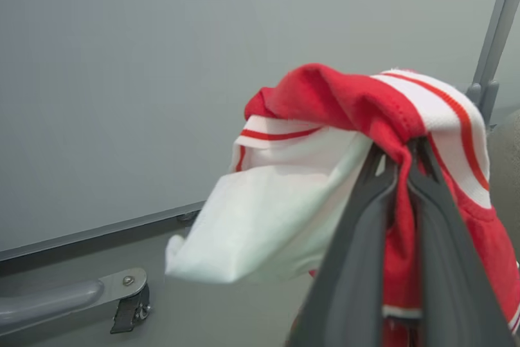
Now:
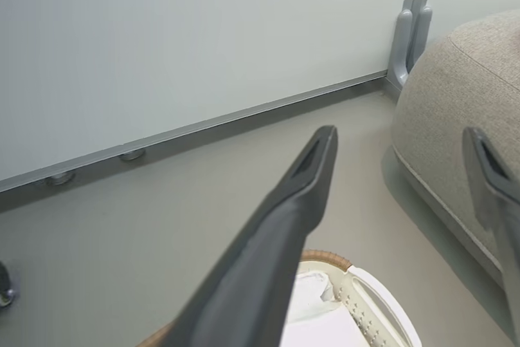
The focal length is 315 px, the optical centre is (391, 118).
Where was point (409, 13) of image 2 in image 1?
[478, 86]
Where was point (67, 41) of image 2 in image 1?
[220, 111]
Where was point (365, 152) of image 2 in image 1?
hidden
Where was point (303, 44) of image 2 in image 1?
hidden
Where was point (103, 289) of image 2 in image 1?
[215, 314]
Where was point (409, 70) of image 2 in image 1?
hidden
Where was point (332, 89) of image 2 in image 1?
hidden
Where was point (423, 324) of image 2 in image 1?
out of view
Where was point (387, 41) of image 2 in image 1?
hidden
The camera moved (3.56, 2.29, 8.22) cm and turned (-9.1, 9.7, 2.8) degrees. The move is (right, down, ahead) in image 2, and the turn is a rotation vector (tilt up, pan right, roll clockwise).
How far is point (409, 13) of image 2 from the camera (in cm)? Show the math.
In image 1: (478, 86)
Lens distortion: small
Without the rotation = (478, 86) rotated by (9.1, -9.7, -2.8) degrees = (421, 33)
Disparity in y = 33 - 13 = 20 px
Pixels from centre = 33 - 118 = -85 px
Depth = (focal length * move down - pixels from centre * move ahead) / disparity = (315 * 2.29 - (-85) * 8.22) / 20 = (721.35 - (-698.7)) / 20 = 1420.05 / 20 = 71.0 cm
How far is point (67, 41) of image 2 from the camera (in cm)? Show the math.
In image 1: (220, 111)
Lens distortion: too large to triangulate
Depth ~ 36.2 cm
